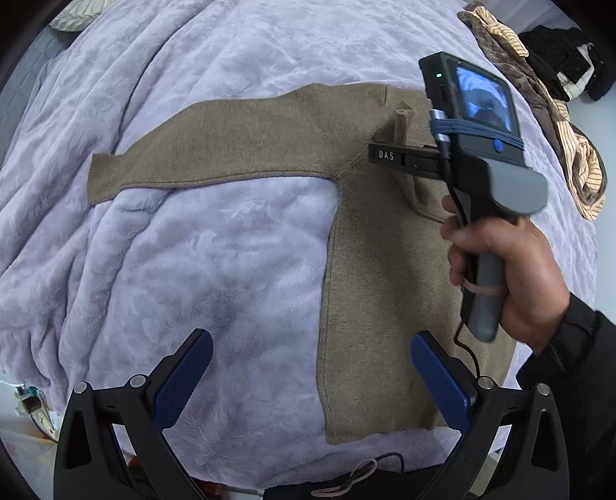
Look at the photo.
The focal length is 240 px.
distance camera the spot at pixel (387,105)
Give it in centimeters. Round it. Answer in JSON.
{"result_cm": 29}

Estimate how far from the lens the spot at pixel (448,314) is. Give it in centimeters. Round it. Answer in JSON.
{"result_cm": 29}

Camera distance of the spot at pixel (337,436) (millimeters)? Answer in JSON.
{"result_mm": 264}

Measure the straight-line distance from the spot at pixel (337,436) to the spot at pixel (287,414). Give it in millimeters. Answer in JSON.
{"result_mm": 78}

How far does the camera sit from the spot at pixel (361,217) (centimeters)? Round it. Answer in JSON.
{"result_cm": 28}

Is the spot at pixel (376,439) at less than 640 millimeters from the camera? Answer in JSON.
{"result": true}

